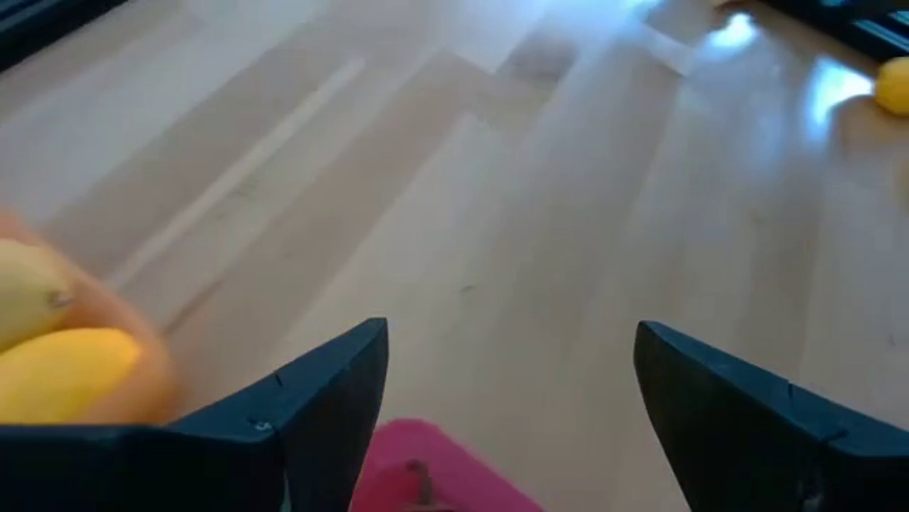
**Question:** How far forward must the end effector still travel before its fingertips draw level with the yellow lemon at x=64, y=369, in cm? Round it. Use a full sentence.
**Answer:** Projected onto the approach axis, the distance from the fingertips to the yellow lemon at x=64, y=369 comes to 5 cm.

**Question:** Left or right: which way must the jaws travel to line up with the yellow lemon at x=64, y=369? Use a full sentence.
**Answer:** The yellow lemon at x=64, y=369 is positioned to the gripper's left.

